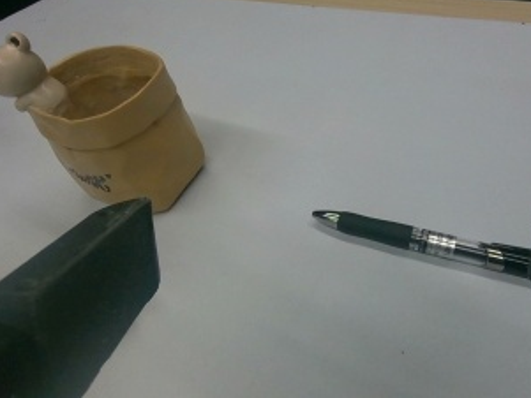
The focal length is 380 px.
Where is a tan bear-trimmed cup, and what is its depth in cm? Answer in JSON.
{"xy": [124, 140], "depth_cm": 19.2}
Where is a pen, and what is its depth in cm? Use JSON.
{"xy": [505, 259], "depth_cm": 17.6}
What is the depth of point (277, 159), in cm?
25.3
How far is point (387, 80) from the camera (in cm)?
29.5
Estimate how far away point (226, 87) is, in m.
0.32
